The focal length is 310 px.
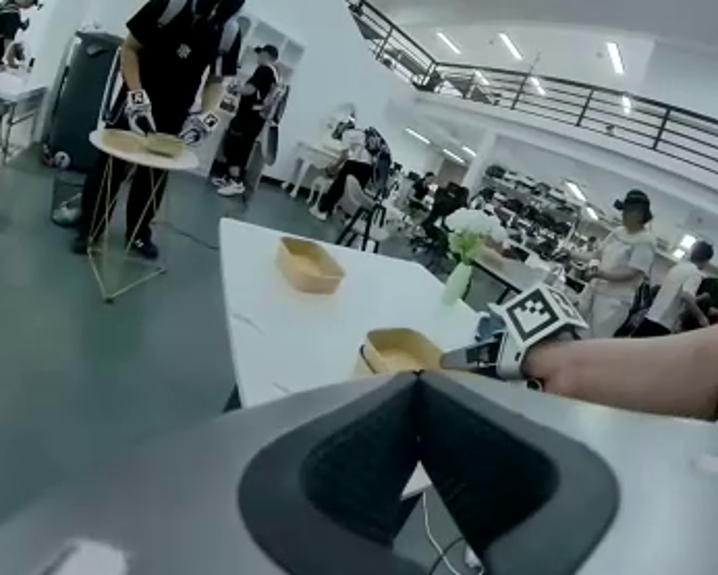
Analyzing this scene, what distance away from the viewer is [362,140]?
3.347 meters

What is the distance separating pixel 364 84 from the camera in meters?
3.827

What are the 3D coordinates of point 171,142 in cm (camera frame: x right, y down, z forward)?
(-85.0, -59.3, 121.6)

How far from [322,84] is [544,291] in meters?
4.159

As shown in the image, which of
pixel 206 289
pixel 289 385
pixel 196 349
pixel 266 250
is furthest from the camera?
pixel 206 289

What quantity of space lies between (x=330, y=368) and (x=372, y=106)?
4.539 meters

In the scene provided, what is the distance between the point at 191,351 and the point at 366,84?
404.5 cm

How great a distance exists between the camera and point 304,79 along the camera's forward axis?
3.342 m

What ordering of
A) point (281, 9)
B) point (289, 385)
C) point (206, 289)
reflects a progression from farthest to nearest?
point (281, 9)
point (206, 289)
point (289, 385)

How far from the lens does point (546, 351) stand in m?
0.319

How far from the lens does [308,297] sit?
625 mm

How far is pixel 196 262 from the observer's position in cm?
198.8

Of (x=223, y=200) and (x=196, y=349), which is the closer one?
(x=196, y=349)

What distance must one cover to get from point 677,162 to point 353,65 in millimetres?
4422

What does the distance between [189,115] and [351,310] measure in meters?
1.407

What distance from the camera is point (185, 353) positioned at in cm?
138.9

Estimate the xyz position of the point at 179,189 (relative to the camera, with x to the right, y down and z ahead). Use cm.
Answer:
(-173.7, -85.5, 277.4)

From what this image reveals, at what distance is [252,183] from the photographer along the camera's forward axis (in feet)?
11.440

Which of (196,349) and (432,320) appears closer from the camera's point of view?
(432,320)

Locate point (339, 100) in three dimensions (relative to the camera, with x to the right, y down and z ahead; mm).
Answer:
(-340, -2485, 3766)

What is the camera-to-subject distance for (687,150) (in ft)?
7.423

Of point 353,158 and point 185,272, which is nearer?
point 185,272

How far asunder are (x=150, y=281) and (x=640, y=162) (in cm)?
490.5
